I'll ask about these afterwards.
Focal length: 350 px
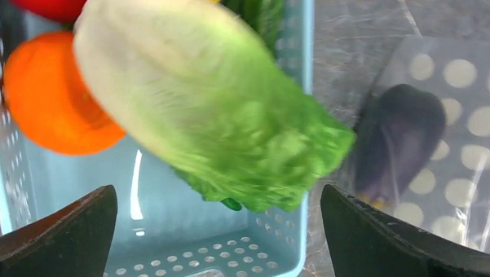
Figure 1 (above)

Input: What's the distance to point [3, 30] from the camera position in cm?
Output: ~23.3 centimetres.
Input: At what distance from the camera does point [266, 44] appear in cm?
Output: ~26.5 centimetres.
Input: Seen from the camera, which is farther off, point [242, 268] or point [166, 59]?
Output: Point [242, 268].
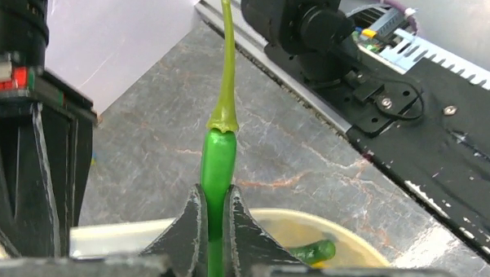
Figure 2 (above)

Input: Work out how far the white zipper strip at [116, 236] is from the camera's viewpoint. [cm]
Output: ~15.7 centimetres.
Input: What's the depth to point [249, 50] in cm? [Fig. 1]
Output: ~19.1 centimetres.
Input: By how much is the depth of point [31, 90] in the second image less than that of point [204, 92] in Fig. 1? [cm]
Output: 3.5 centimetres.
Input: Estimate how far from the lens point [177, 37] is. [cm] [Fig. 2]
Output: ~62.5 centimetres.
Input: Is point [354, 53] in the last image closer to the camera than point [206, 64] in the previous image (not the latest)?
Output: Nope.
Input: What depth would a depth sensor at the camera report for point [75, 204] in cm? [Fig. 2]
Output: ~16.7 centimetres.
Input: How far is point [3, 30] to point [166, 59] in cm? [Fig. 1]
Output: ~15.0 centimetres.
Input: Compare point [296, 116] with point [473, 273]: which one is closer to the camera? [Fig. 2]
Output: Point [473, 273].
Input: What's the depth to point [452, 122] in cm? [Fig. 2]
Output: ~32.7 centimetres.
